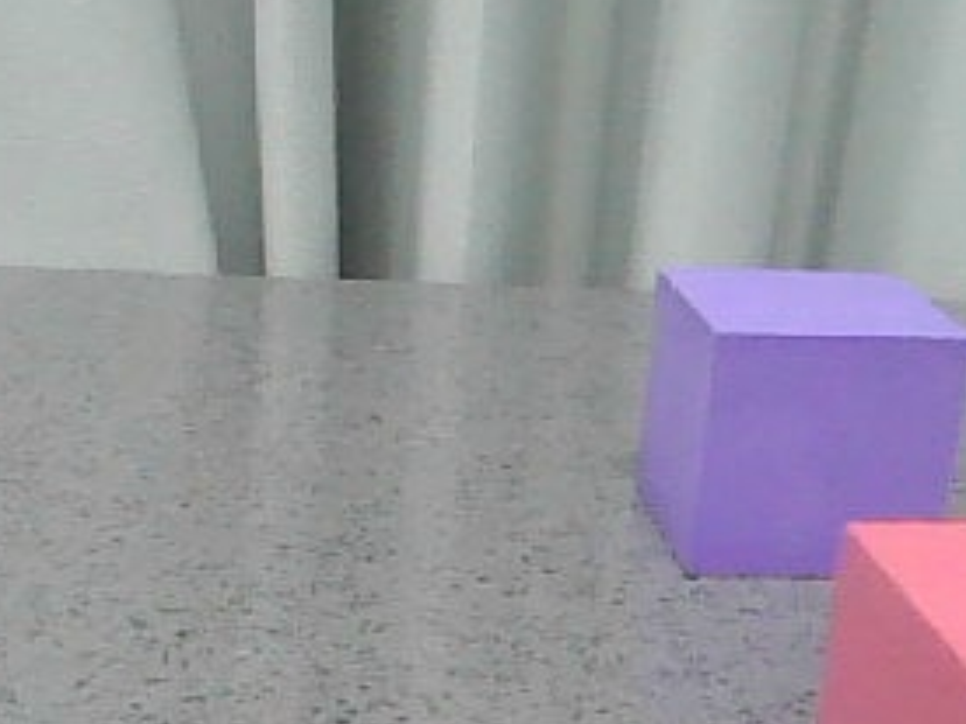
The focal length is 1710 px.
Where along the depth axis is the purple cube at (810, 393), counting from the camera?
387 millimeters.
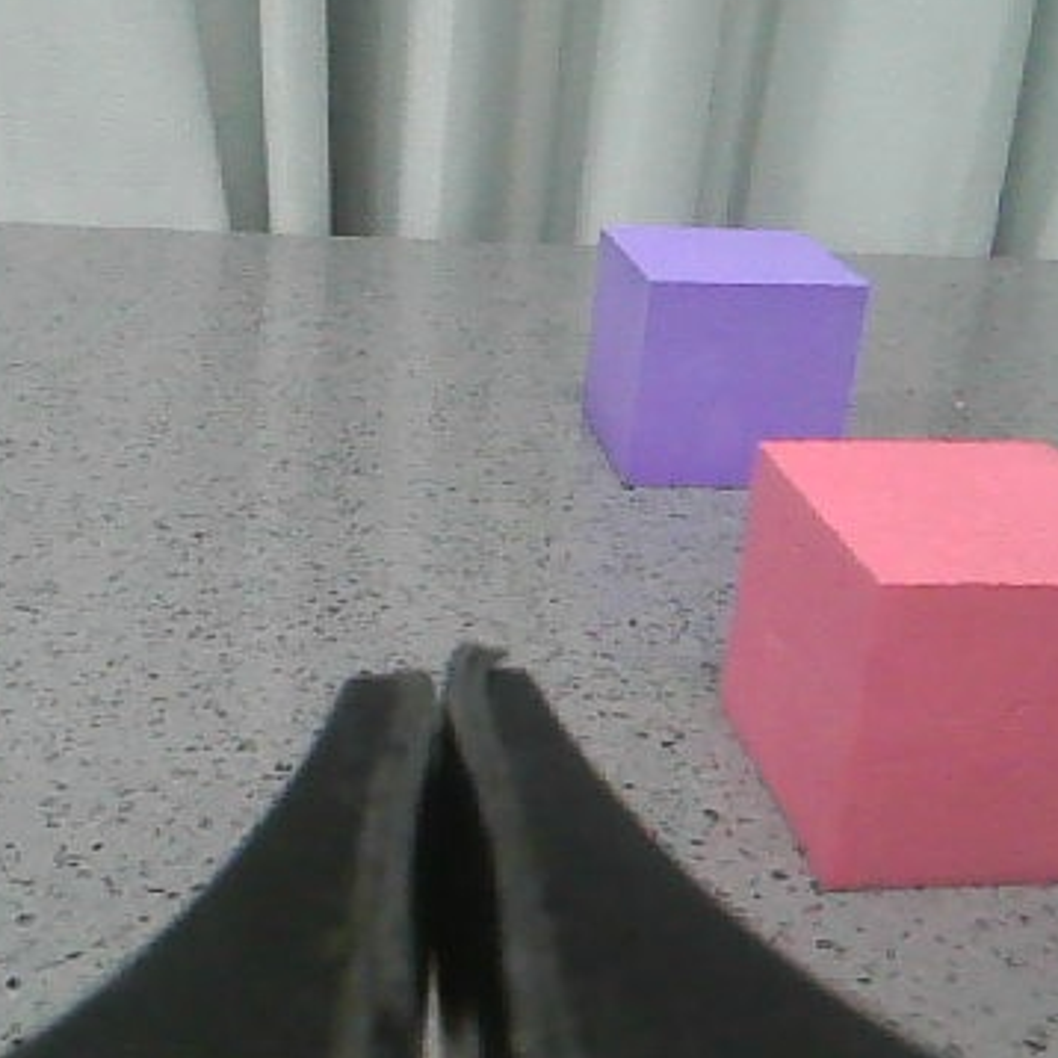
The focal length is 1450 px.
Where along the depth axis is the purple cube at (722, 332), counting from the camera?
387 millimeters.
